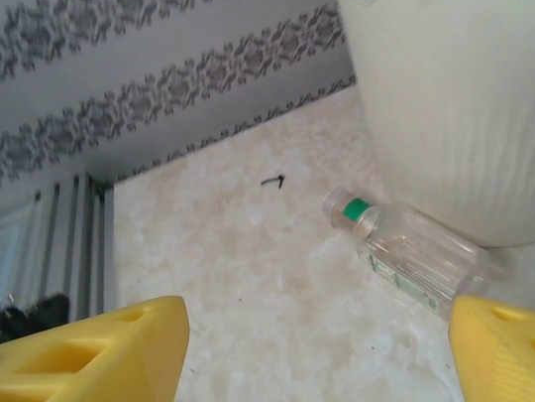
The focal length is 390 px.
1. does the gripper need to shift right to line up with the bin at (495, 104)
Yes
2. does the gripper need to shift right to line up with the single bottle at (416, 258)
Yes
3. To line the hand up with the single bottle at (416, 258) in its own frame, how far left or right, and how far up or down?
83 millimeters to the right; 138 millimeters down
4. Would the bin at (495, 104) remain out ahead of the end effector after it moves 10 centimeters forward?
Yes
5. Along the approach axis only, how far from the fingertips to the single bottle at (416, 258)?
Around 192 millimeters
